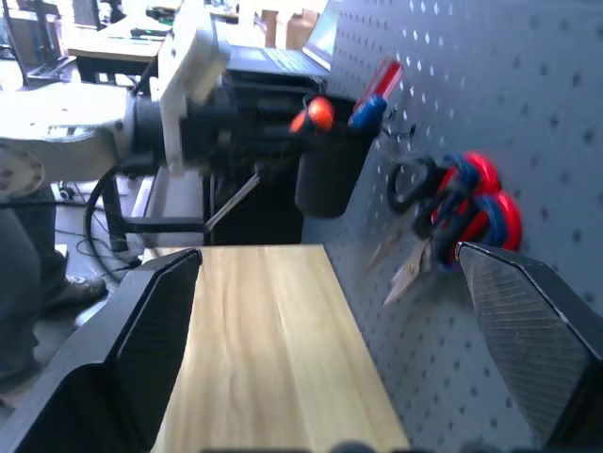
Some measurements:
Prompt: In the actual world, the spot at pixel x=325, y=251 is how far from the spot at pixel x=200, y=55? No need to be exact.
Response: Approximately 44 centimetres

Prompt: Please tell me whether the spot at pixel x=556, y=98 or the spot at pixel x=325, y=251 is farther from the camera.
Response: The spot at pixel x=325, y=251

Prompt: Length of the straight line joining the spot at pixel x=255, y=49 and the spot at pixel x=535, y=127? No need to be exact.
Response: Approximately 87 centimetres

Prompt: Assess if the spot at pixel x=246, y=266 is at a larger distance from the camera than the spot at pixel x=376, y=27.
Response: Yep

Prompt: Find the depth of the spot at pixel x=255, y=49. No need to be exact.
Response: Approximately 95 centimetres

